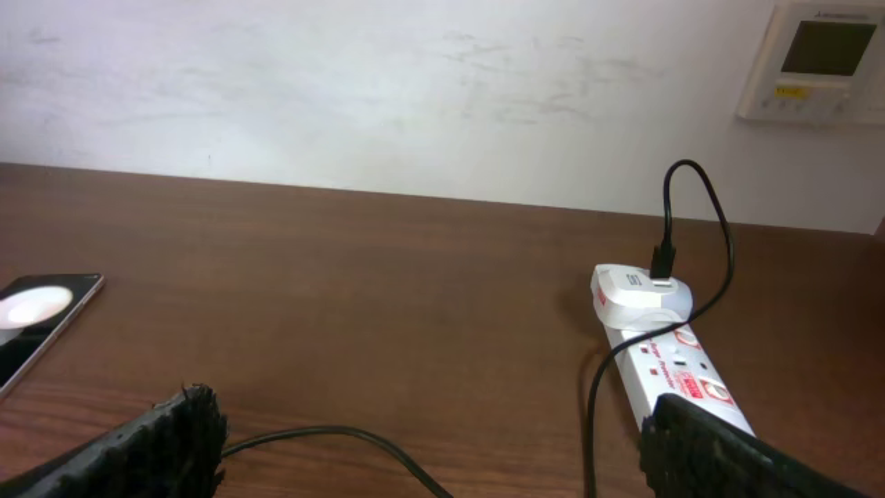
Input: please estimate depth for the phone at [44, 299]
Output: Roughly 0.376 m from the viewpoint.
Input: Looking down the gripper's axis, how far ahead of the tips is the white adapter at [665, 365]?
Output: About 0.185 m along the axis.
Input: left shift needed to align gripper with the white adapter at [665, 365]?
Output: No.
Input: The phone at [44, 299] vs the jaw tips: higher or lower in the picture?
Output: In the picture, the phone at [44, 299] appears higher than the jaw tips.
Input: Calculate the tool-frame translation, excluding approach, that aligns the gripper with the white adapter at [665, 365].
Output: The gripper should go 0.161 m right and 0.139 m down.
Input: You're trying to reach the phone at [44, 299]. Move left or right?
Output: Should be left.
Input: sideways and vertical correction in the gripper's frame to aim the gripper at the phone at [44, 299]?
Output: Aligning the claw with the phone at [44, 299] in the gripper frame takes 0.335 m left and 0.125 m down.
